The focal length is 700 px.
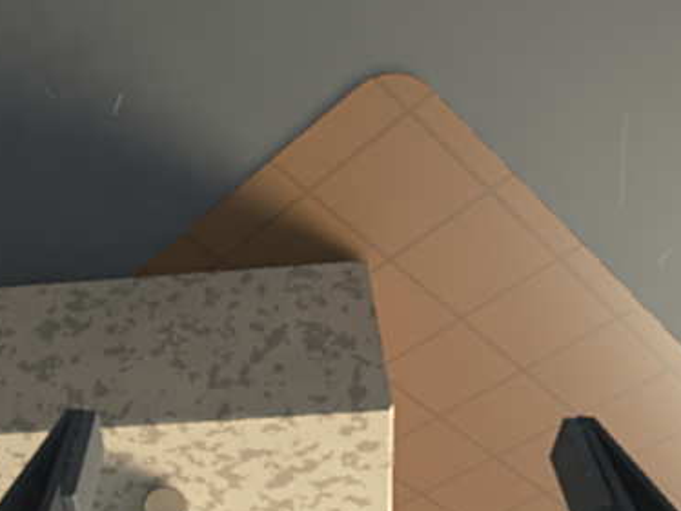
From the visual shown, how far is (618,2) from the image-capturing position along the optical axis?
13.8 cm

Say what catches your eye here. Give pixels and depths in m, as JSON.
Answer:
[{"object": "box", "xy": [177, 402], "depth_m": 0.143}]

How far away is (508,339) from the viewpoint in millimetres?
198

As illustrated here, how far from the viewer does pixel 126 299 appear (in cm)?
16.6

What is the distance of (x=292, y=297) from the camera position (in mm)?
165

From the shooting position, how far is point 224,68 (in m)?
0.138

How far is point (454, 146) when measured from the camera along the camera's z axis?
6.11 inches

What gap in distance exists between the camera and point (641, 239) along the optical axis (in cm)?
17.8

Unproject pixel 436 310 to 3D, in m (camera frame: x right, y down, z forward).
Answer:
(0.024, 0.014, 0.188)

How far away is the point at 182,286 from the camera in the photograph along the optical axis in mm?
168

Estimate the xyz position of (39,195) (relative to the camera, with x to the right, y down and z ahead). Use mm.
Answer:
(-69, -14, 154)
